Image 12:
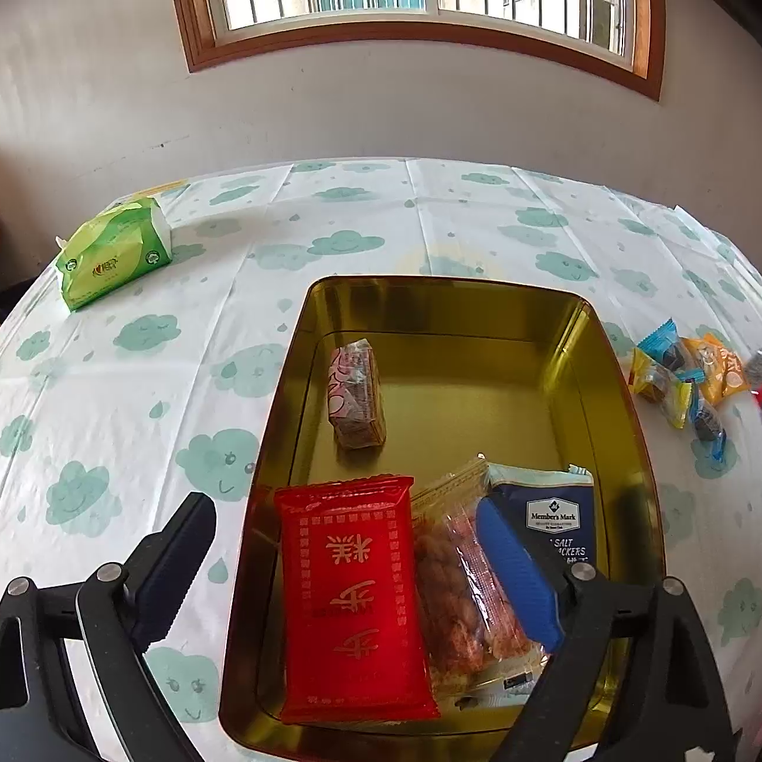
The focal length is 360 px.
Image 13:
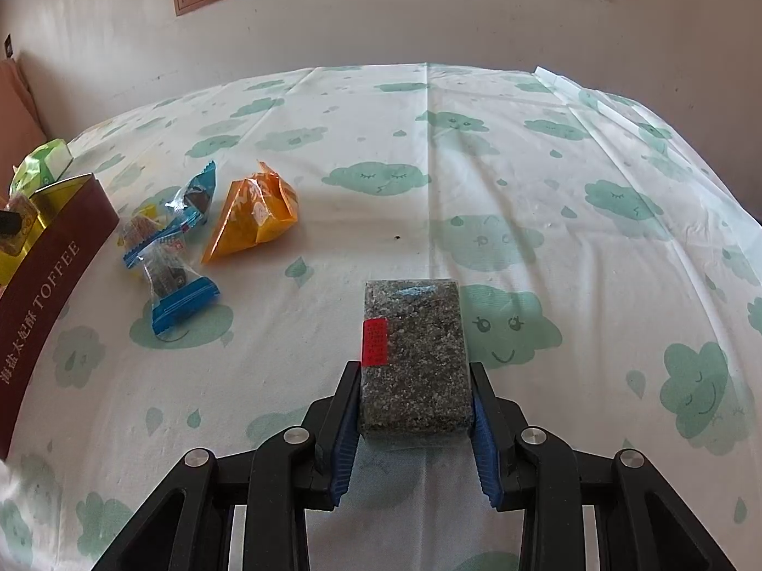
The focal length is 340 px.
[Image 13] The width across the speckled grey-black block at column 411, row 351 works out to 0.034 m.
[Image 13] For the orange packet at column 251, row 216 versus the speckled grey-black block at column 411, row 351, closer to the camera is the speckled grey-black block.
